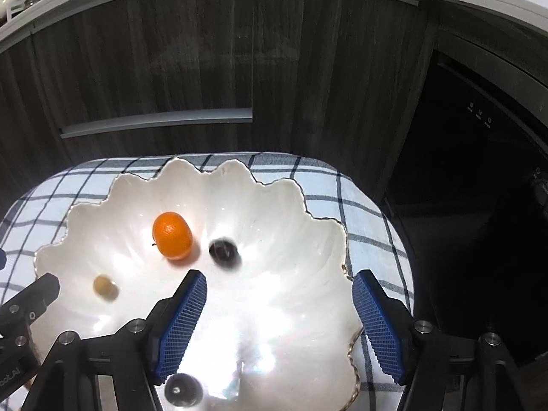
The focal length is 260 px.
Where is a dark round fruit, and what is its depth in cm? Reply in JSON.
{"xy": [224, 250], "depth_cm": 24.6}
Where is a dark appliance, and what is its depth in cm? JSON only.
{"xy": [488, 207], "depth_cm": 35.2}
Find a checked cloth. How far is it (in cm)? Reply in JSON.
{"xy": [365, 224], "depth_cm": 29.4}
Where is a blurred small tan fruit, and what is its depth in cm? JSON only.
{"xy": [105, 287], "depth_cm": 20.0}
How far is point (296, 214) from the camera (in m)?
0.231
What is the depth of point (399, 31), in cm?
45.5
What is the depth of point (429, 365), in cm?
5.5
